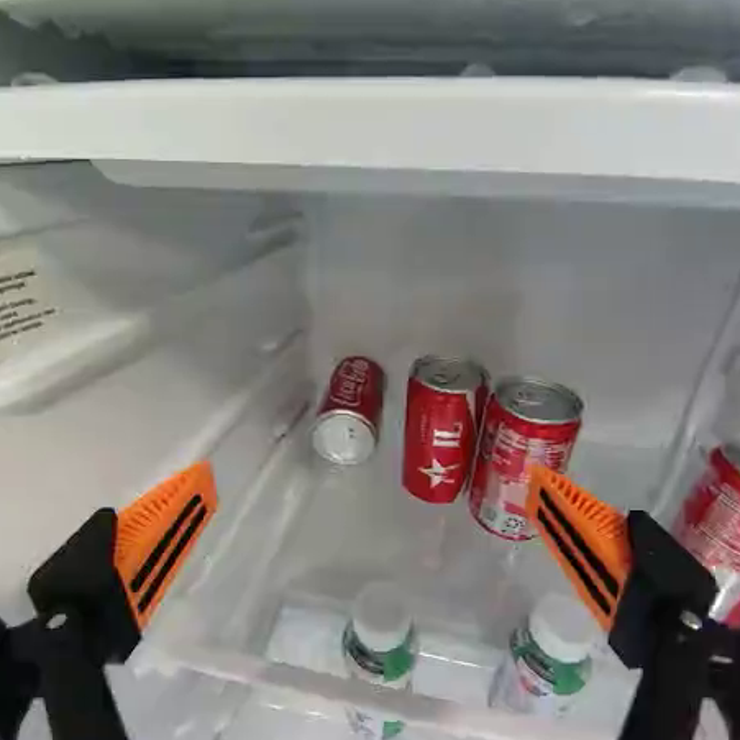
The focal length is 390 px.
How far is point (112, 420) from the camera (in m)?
0.173
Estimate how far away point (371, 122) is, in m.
0.079
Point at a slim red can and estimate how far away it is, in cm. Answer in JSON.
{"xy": [443, 427], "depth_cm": 26.2}
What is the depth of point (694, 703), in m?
0.084
